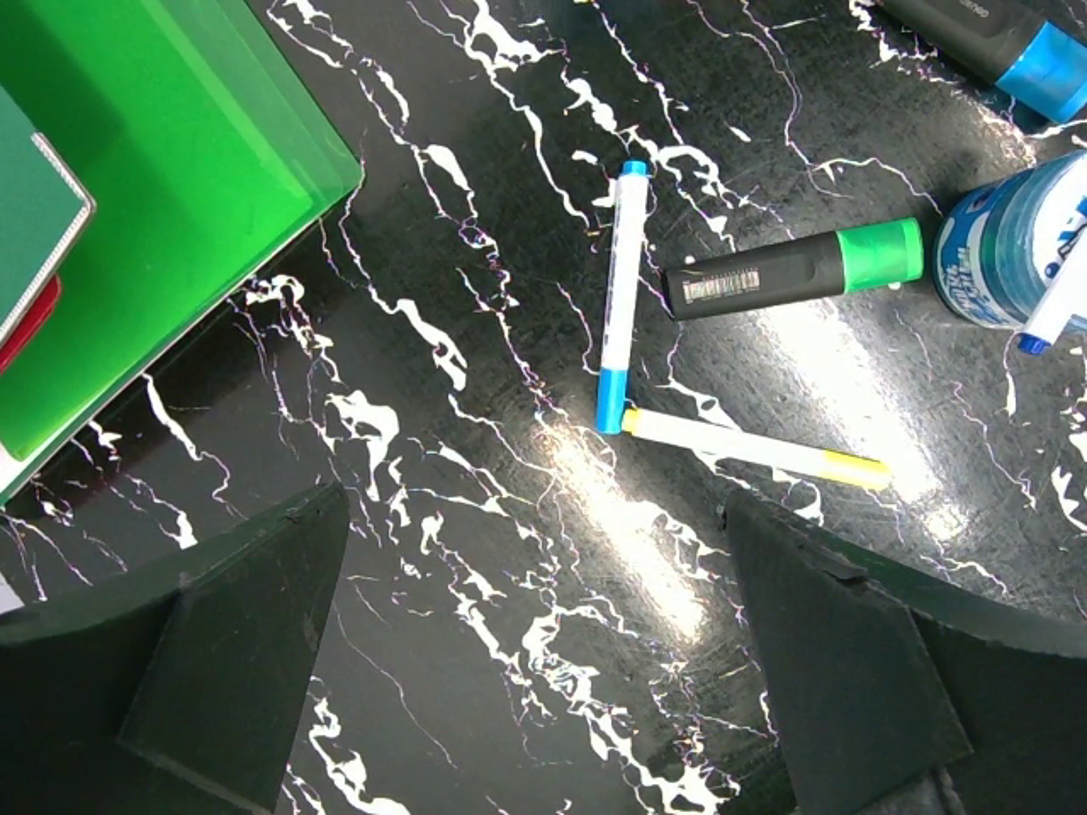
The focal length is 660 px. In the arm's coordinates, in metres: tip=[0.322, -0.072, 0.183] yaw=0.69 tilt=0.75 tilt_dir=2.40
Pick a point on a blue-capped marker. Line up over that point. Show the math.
Blue-capped marker: at (632, 187)
Spot straight below the gripper: (587, 410)
Offset right in the image ≈ 0.019 m
Offset up in the image ≈ 0.101 m
Image right, in the arm's axes = (cos(yaw), sin(yaw)) = (cos(0.69), sin(0.69)) = (0.771, 0.637)
Image up, in the arm's axes = (-sin(yaw), cos(yaw)) = (-0.637, 0.771)
Move = offset right × image right + offset up × image up = 0.019 × (0.771, 0.637) + 0.101 × (-0.637, 0.771) = (-0.050, 0.090) m
New position = tip + move = (0.322, -0.072) + (-0.050, 0.090) = (0.272, 0.018) m
Length of the move = √((-0.050)² + 0.090²) = 0.103 m
Lined up before moving (within 0.02 m)? 0.103 ≥ 0.02, so no
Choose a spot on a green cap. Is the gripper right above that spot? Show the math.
Green cap: at (880, 253)
Spot straight below the gripper: (587, 410)
Offset right in the image ≈ 0.124 m
Offset up in the image ≈ 0.072 m
Image right, in the arm's axes = (cos(yaw), sin(yaw)) = (cos(0.69), sin(0.69)) = (0.771, 0.637)
Image up, in the arm's axes = (-sin(yaw), cos(yaw)) = (-0.637, 0.771)
Move = offset right × image right + offset up × image up = 0.124 × (0.771, 0.637) + 0.072 × (-0.637, 0.771) = (0.050, 0.135) m
New position = tip + move = (0.322, -0.072) + (0.050, 0.135) = (0.372, 0.063) m
Length of the move = √(0.050² + 0.135²) = 0.144 m
Lined up (within 0.02 m)? 0.144 ≥ 0.02, so no
